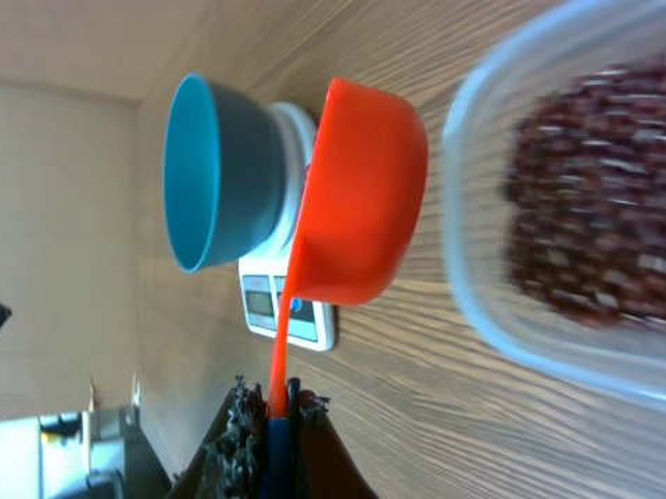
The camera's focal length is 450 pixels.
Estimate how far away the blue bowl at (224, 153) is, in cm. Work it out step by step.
True size ≈ 13.4 cm
Edges: (224, 88), (224, 262)
Apparent size = 262 − 88 = 174 px
Depth = focal length × true size / apparent size = 450 × 13.4 / 174 = 34.7 cm
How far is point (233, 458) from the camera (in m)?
0.064
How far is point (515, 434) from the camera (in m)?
0.231
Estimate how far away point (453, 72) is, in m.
0.266
